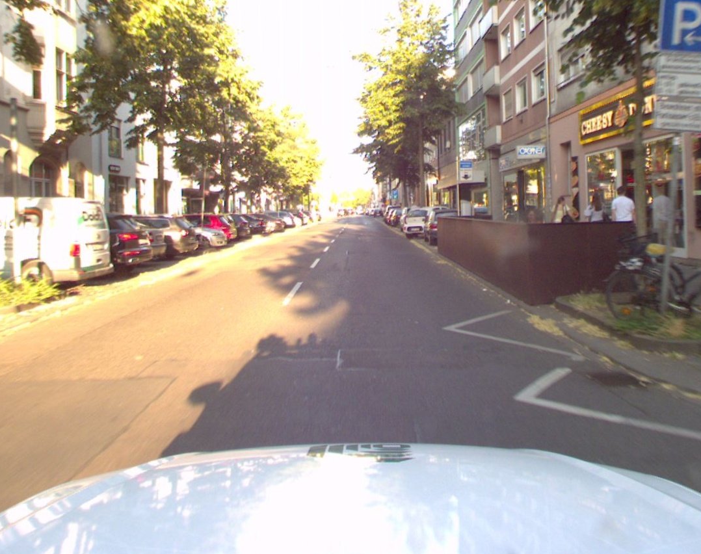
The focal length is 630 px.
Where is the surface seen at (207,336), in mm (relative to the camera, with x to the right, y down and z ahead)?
(-1698, 672, 7655)

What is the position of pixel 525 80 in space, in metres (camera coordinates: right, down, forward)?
(7.23, -7.98, 25.24)

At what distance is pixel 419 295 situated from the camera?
10815mm

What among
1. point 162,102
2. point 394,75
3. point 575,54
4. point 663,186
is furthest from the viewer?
point 394,75

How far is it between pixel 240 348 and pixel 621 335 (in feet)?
13.8

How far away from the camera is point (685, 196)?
1324cm

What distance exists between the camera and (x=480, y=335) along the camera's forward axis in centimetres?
751

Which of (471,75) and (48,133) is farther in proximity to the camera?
(471,75)

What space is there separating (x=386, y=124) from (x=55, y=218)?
2511cm

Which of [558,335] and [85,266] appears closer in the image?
[558,335]

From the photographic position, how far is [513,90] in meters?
27.0

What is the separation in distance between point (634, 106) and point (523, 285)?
10.9 feet

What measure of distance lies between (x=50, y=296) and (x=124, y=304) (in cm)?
151

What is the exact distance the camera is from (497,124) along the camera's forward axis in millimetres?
31968

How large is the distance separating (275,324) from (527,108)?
19.8 m

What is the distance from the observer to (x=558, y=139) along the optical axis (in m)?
21.3

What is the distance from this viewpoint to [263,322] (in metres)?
8.42

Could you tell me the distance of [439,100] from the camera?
33497 mm

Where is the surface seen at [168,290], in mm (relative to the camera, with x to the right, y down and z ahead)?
(-3565, 225, 12490)

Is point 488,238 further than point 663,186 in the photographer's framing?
No

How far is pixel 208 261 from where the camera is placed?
20034 mm

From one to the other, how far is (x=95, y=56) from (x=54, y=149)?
14028 mm

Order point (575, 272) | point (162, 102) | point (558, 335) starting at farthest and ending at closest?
point (162, 102)
point (575, 272)
point (558, 335)
